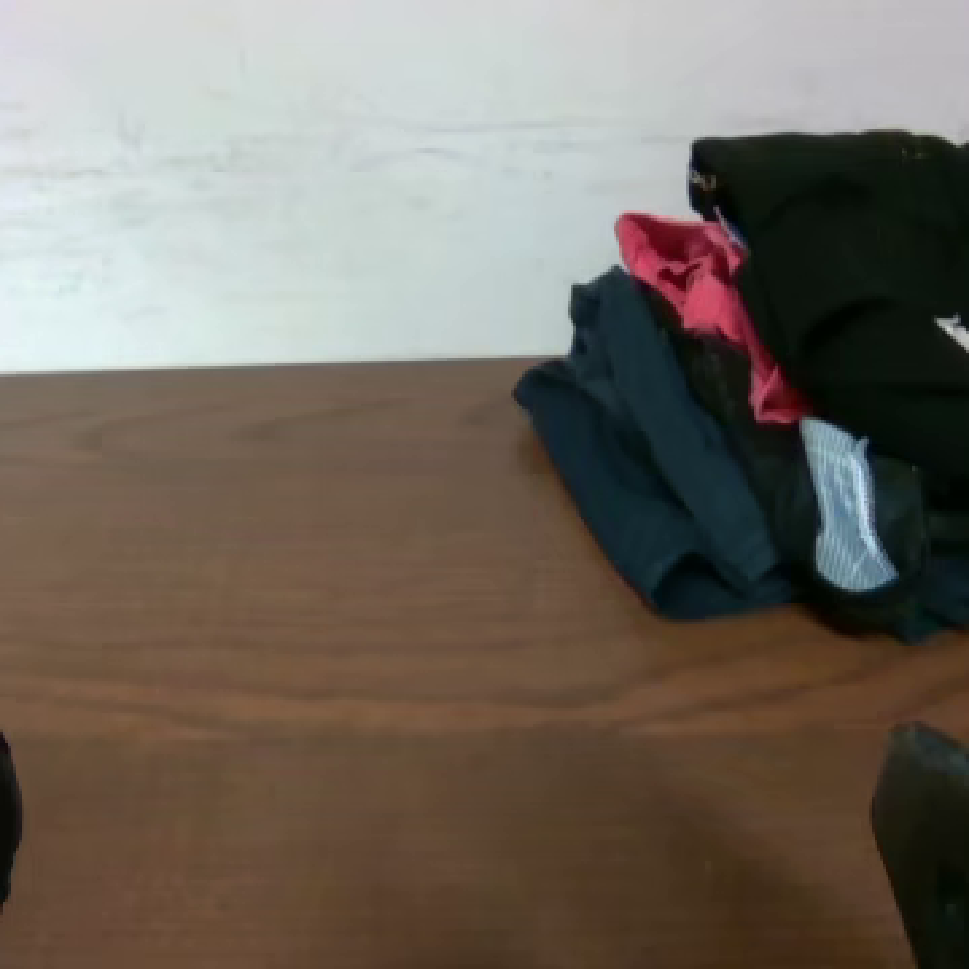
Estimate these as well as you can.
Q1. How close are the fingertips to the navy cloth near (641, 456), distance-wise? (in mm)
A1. 349 millimeters

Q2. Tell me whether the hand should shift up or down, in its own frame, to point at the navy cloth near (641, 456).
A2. down

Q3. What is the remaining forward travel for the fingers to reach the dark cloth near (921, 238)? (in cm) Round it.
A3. 32 centimeters

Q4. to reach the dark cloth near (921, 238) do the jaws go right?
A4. yes

